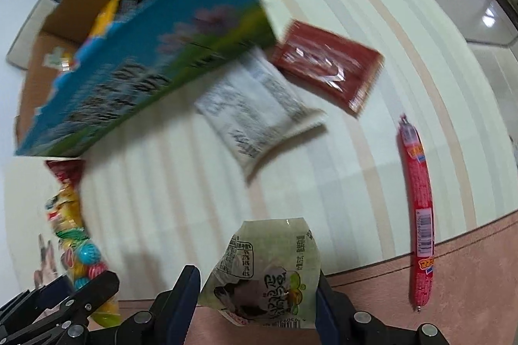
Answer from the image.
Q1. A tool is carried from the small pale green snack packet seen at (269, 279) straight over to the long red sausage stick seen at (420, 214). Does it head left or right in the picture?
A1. right

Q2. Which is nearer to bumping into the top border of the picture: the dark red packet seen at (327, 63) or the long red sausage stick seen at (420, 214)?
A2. the dark red packet

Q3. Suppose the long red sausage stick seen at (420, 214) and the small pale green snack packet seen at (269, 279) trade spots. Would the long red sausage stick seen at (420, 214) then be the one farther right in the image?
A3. no

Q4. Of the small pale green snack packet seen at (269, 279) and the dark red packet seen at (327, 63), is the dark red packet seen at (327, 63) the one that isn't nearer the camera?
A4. yes

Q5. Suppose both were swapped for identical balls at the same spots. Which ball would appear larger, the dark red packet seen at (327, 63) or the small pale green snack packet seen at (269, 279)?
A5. the small pale green snack packet

